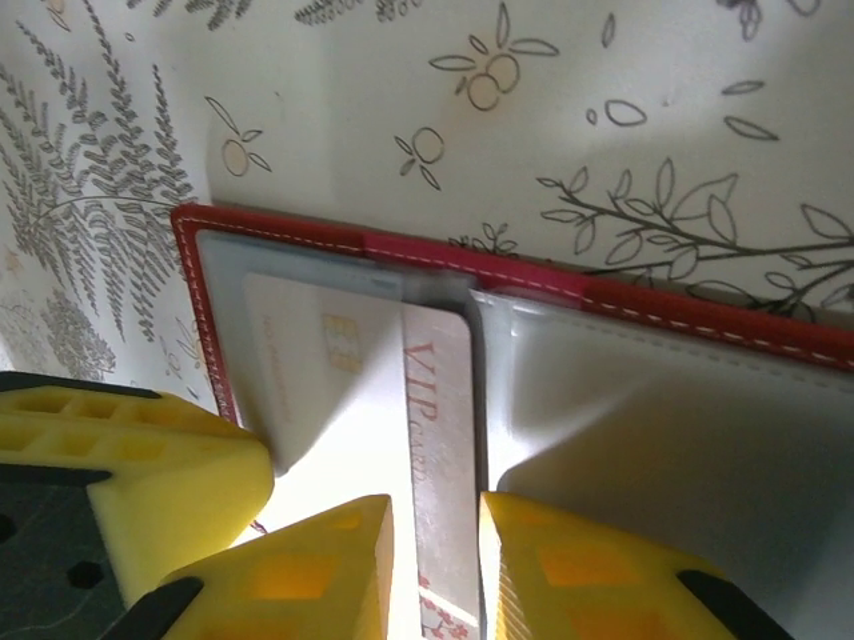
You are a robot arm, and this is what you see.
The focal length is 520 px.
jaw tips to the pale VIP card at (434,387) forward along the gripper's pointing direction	1.0 centimetres.
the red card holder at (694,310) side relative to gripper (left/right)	Right.
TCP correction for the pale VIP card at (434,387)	0.1 centimetres to the left and 2.1 centimetres up.
